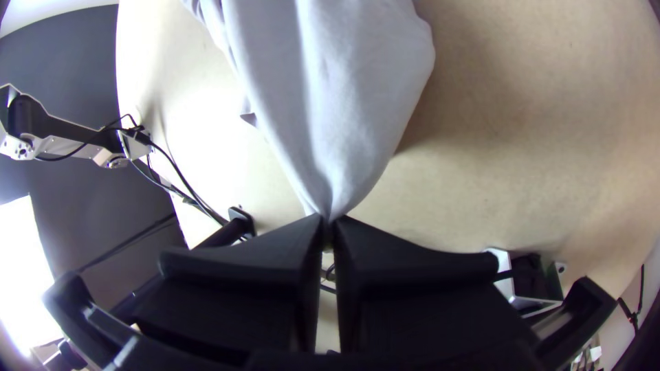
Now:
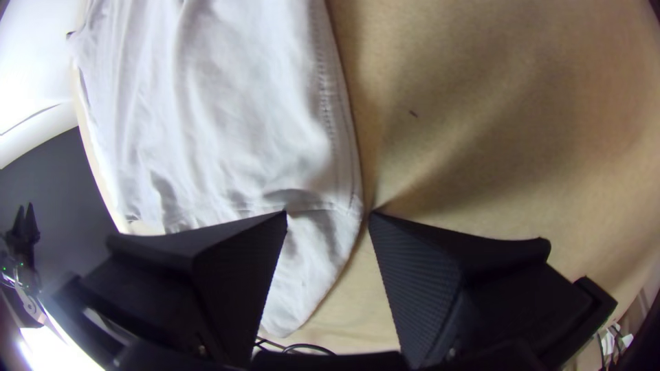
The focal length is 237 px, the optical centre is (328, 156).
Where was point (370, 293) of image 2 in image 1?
[500, 170]
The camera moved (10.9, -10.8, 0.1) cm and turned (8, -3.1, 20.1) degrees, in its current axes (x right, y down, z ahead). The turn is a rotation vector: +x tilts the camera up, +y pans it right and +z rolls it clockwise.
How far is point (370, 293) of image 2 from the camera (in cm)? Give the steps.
Match in image 1: (500, 170)
Lens distortion: too large to triangulate
Estimated depth ≈ 13.6 cm
